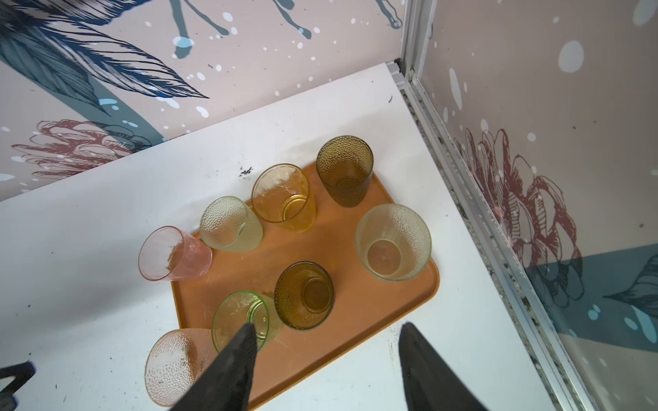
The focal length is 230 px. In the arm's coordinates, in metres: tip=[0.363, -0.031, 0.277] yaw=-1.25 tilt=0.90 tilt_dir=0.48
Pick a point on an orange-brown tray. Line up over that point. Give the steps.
Orange-brown tray: pixel (373, 301)
Going straight down, the gripper lands at: (361, 316)
Offset right in the image ~ 0.019 m
Offset up in the image ~ 0.018 m
Image right, in the arm's axes = (cos(yaw), sin(yaw)) = (cos(-1.25), sin(-1.25)) = (0.315, -0.949)
Image up, in the arm's axes = (-sin(yaw), cos(yaw)) = (0.949, 0.315)
Move = offset right * image right + offset up * image up = 0.019 * (0.315, -0.949) + 0.018 * (0.949, 0.315) = (0.023, -0.012) m
Target = tip + move = (0.363, -0.031) + (0.023, -0.012) = (0.386, -0.043) m
Length of the move = sqrt(0.023**2 + (-0.012)**2) = 0.026 m
Already lined up (within 0.02 m)? 0.026 >= 0.02, so no
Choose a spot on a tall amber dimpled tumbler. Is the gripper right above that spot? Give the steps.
Tall amber dimpled tumbler: pixel (277, 187)
Going straight down, the gripper lands at: (361, 316)
Offset right in the image ~ -0.116 m
Offset up in the image ~ 0.173 m
Image right, in the arm's axes = (cos(yaw), sin(yaw)) = (cos(-1.25), sin(-1.25)) = (0.315, -0.949)
Image up, in the arm's axes = (-sin(yaw), cos(yaw)) = (0.949, 0.315)
Move = offset right * image right + offset up * image up = -0.116 * (0.315, -0.949) + 0.173 * (0.949, 0.315) = (0.128, 0.165) m
Target = tip + move = (0.363, -0.031) + (0.128, 0.165) = (0.491, 0.134) m
Length of the move = sqrt(0.128**2 + 0.165**2) = 0.209 m
Lined up (within 0.02 m)? 0.209 >= 0.02, so no
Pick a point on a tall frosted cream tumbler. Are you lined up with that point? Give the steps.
Tall frosted cream tumbler: pixel (389, 244)
Going straight down, the gripper lands at: (361, 316)
Offset right in the image ~ 0.049 m
Offset up in the image ~ 0.094 m
Image right, in the arm's axes = (cos(yaw), sin(yaw)) = (cos(-1.25), sin(-1.25)) = (0.315, -0.949)
Image up, in the arm's axes = (-sin(yaw), cos(yaw)) = (0.949, 0.315)
Move = offset right * image right + offset up * image up = 0.049 * (0.315, -0.949) + 0.094 * (0.949, 0.315) = (0.105, -0.017) m
Target = tip + move = (0.363, -0.031) + (0.105, -0.017) = (0.468, -0.048) m
Length of the move = sqrt(0.105**2 + (-0.017)**2) = 0.106 m
Lined up (within 0.02 m)? 0.106 >= 0.02, so no
